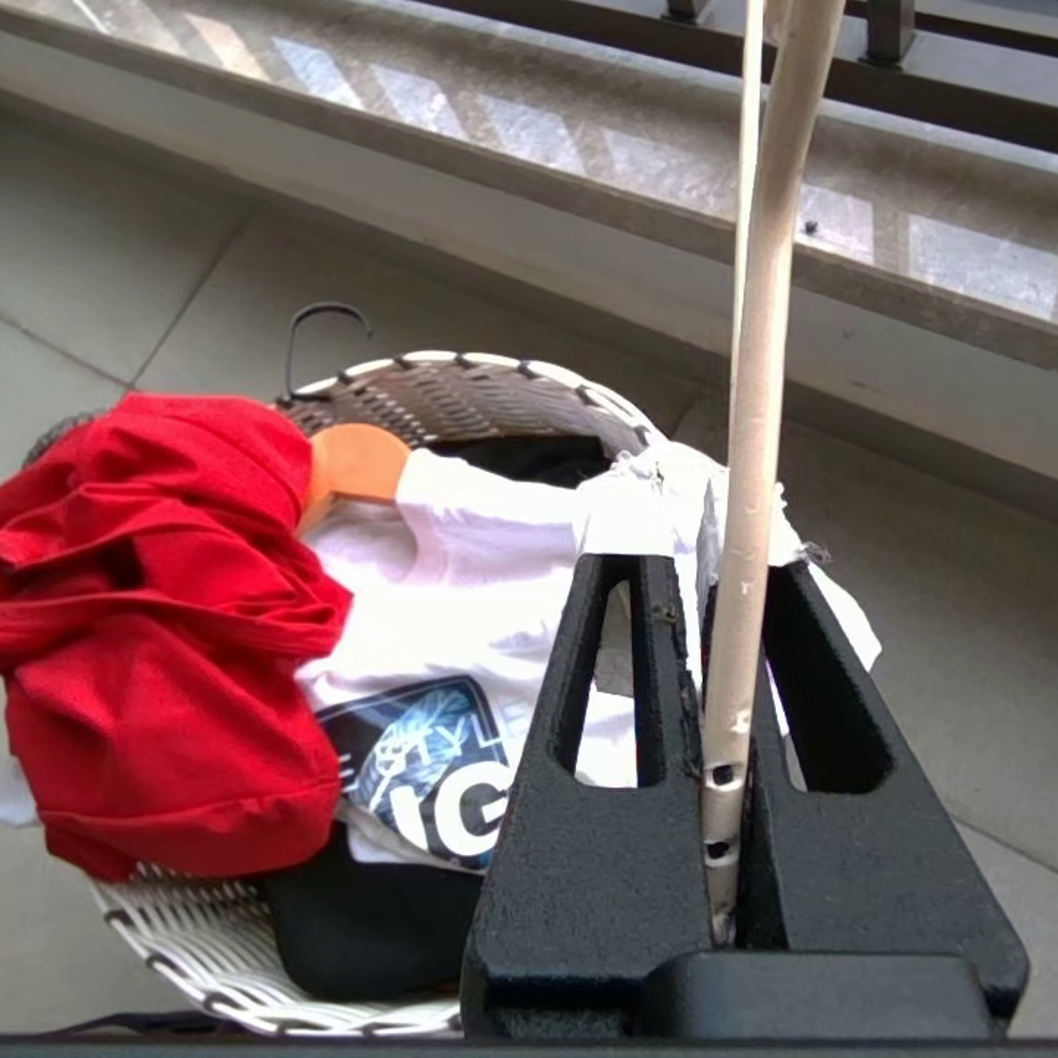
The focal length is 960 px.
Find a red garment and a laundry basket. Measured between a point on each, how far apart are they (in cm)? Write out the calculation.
Red garment: pixel (124, 582), depth ≈ 43.6 cm
Laundry basket: pixel (190, 923), depth ≈ 48.7 cm
Gap in the image plane ≈ 17.8 cm
Depth gap = 48.7 - 43.6 = 5.1 cm
Total distance = √(gap in the image plane² + depth gap²) = √(17.8² + 5.1²) = 18.5 cm
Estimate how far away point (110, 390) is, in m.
1.060
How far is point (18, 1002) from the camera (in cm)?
83.2
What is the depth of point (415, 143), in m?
0.682
